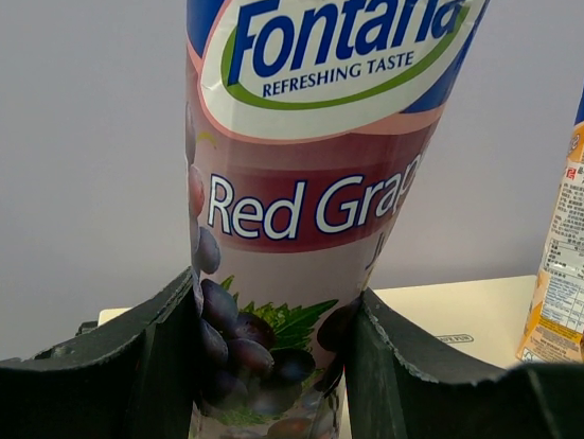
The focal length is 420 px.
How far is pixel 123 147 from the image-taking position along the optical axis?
0.341 m

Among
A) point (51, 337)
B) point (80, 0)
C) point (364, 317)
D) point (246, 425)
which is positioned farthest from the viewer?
point (51, 337)

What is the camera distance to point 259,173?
84 millimetres

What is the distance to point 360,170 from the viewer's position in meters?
0.084

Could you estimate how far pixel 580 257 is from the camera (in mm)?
279

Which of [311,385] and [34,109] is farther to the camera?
[34,109]

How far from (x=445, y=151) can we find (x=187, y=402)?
381mm

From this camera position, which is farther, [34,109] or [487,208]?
[487,208]

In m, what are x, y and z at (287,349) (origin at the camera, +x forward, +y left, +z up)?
(0.107, 0.001, -0.034)

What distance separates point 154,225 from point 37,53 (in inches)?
6.08

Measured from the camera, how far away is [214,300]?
0.346 feet

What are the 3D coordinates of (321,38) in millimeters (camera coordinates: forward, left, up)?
(71, -5, 31)

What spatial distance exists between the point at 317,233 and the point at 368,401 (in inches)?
1.42

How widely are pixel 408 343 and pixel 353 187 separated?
0.110 feet

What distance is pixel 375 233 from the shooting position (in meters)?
0.099

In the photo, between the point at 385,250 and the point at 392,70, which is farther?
the point at 385,250

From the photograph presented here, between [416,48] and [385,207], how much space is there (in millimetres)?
34

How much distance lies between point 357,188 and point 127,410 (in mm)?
60

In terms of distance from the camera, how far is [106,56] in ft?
1.042

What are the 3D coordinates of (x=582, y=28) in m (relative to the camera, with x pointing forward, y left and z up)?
(0.412, -0.289, 0.190)

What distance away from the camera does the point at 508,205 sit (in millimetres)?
463

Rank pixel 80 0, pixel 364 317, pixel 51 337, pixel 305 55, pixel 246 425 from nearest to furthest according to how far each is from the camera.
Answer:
pixel 305 55 → pixel 364 317 → pixel 246 425 → pixel 80 0 → pixel 51 337

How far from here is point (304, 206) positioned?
8.7 centimetres
